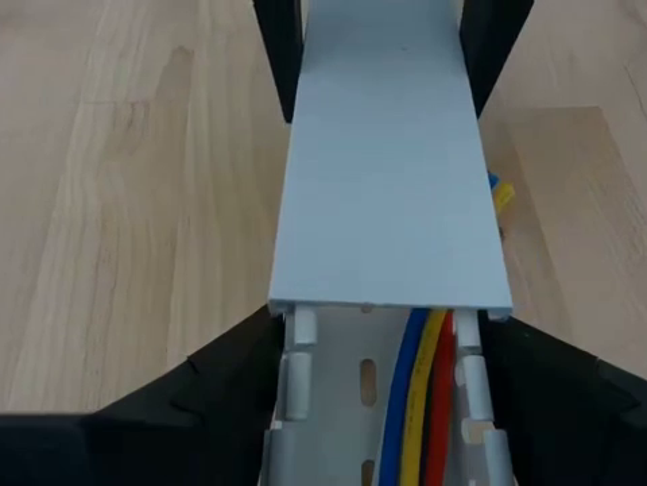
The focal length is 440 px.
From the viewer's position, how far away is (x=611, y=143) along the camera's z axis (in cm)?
16.6

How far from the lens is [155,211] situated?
15.0 centimetres

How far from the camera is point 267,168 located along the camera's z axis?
158mm

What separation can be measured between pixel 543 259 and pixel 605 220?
3.1cm

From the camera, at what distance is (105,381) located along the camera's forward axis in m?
0.126

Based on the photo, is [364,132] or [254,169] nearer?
[364,132]

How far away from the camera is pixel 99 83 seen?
0.175 metres

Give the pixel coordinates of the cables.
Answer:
[419, 392]

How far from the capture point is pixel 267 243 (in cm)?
14.5

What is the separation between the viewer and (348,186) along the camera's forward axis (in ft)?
0.317

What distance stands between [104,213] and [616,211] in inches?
7.08

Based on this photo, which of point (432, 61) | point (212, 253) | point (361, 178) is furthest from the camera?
point (212, 253)

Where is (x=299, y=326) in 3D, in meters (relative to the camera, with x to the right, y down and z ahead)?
(-0.004, 0.016, 0.083)

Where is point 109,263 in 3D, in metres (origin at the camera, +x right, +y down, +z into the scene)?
(-0.068, 0.007, 0.142)

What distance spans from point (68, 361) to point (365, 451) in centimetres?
8.9

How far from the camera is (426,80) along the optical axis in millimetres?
117

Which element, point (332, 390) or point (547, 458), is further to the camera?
point (332, 390)

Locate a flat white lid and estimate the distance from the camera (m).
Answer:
(388, 161), 0.101 m

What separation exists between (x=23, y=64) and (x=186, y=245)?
0.359 ft
